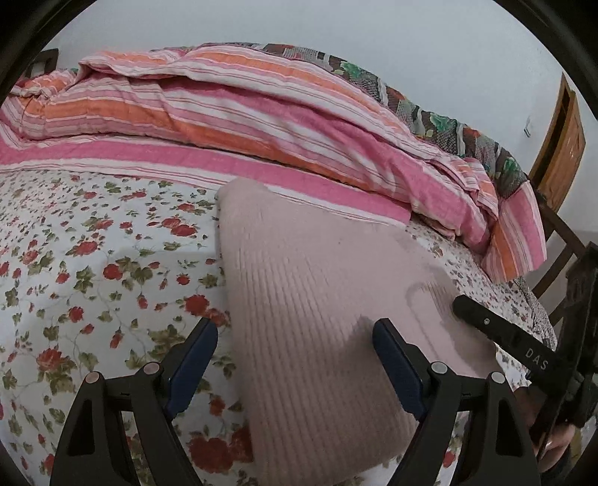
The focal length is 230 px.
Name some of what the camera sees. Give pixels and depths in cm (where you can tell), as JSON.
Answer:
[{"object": "floral bedsheet", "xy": [93, 269]}, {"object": "pale pink ribbed knit garment", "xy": [307, 292], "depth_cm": 13.6}, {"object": "wooden door", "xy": [561, 142]}]

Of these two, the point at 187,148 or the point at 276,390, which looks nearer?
the point at 276,390

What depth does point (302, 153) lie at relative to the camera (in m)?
0.355

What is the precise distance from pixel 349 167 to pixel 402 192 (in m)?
0.121

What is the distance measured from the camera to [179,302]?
0.499ft

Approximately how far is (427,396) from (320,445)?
52 mm

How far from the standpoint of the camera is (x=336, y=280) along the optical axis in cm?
15.0

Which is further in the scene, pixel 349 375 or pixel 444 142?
pixel 444 142

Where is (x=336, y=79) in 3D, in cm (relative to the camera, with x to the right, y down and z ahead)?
(8.1, -35.0, 34.1)

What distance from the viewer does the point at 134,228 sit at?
18.8 centimetres

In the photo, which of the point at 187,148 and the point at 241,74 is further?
the point at 187,148

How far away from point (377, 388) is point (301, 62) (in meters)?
0.495

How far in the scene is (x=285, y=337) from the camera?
0.116m

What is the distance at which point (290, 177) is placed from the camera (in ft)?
1.186

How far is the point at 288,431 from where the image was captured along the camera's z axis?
8.3cm

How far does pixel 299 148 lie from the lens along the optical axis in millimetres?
348

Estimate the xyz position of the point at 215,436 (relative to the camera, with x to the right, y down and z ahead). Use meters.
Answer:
(-0.043, 0.095, 0.091)

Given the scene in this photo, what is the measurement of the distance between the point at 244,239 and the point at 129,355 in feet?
0.390
